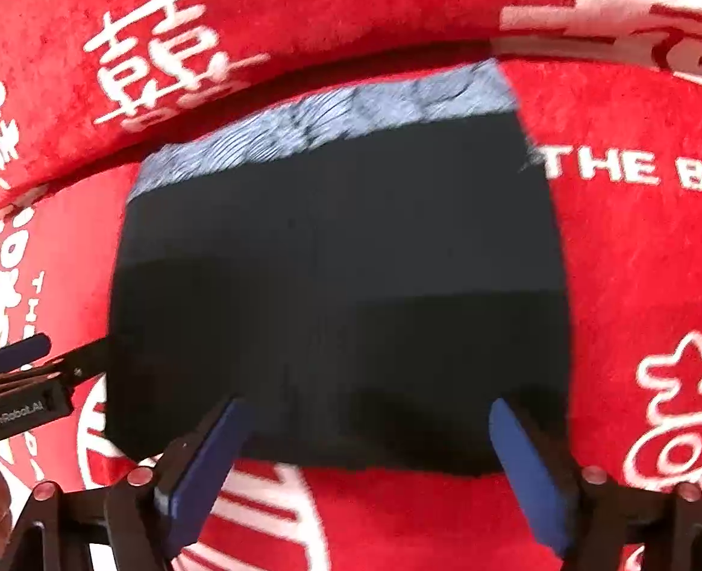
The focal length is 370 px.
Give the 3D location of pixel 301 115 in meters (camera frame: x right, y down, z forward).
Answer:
(-0.028, -0.093, 0.187)

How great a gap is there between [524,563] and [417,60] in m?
0.372

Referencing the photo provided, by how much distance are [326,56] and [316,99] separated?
105mm

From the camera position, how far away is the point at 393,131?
6.38 inches

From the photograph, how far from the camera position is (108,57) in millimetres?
232

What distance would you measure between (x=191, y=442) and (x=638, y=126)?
320 millimetres

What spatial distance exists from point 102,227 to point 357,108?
1.134 ft

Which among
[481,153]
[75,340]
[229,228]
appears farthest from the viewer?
[75,340]

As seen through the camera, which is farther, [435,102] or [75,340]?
[75,340]

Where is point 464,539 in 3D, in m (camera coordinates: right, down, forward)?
(0.066, 0.150, 0.174)

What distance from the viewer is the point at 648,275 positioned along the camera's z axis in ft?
0.563

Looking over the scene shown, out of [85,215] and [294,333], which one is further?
[85,215]

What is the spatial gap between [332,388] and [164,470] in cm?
8.5

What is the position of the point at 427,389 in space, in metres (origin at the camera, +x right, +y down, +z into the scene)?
(0.029, 0.040, 0.137)

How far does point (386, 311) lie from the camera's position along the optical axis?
0.148m

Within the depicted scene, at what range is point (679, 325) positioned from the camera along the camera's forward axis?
158mm

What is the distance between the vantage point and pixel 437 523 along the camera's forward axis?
0.595 ft

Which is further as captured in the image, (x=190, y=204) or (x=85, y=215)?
(x=85, y=215)

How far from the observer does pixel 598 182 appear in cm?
19.5

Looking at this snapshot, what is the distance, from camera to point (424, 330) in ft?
0.466

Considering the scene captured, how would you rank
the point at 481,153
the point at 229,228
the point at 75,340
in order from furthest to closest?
the point at 75,340
the point at 229,228
the point at 481,153

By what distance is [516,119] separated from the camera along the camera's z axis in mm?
142

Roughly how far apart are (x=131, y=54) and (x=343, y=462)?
0.345m
